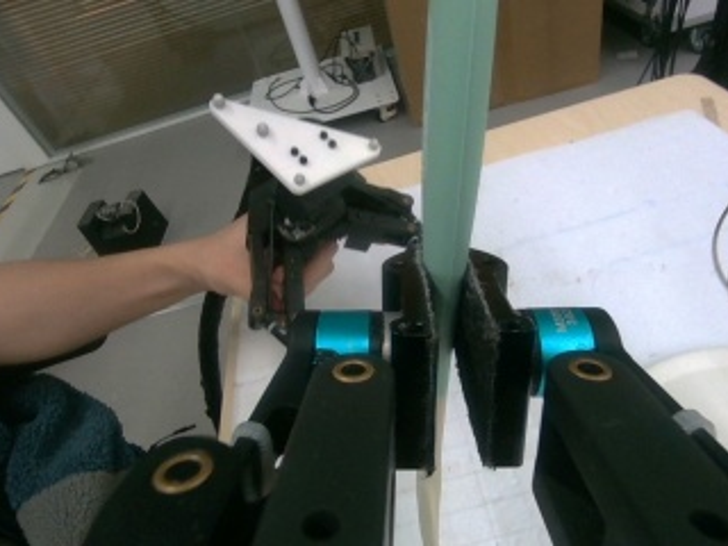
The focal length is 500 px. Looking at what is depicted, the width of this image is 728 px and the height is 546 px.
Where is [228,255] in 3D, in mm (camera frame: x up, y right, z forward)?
(12, -97, 361)

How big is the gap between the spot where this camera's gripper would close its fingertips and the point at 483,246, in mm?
350

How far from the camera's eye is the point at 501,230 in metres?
0.456

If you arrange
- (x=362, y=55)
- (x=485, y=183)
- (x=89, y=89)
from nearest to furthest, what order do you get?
(x=485, y=183), (x=362, y=55), (x=89, y=89)

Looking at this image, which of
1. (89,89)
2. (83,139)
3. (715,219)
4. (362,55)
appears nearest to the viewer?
(715,219)

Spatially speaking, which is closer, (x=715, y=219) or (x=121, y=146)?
(x=715, y=219)

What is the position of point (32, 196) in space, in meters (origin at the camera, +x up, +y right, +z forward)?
(0.360, -1.557, 2.398)

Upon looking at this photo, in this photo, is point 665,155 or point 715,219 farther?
point 665,155

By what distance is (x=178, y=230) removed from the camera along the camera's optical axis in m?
1.839

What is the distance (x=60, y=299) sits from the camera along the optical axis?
394mm

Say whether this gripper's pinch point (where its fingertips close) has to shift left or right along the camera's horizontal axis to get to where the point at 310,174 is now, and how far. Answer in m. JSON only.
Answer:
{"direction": "left", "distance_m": 0.044}

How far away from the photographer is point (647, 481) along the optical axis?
49 millimetres

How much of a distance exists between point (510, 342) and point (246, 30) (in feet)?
8.563

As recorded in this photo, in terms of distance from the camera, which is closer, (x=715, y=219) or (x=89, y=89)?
(x=715, y=219)

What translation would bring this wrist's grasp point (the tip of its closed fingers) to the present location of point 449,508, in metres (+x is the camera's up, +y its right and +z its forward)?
(-0.136, 0.037, 0.184)

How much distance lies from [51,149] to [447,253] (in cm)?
307.6

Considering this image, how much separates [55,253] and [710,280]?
2.160 metres

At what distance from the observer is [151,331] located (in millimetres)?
1504

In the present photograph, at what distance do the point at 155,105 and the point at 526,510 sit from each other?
2.710m

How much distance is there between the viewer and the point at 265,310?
0.963 feet

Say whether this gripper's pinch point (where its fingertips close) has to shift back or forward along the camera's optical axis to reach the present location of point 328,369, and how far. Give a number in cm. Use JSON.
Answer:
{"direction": "back", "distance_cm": 4.2}

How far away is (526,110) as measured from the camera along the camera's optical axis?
1.817m

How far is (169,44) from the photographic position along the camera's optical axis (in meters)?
2.349

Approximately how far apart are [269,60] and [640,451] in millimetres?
2664

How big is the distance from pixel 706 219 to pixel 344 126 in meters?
1.776

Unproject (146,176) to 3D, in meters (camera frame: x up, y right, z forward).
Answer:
(0.429, -0.960, 2.237)

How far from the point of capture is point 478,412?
0.285 feet
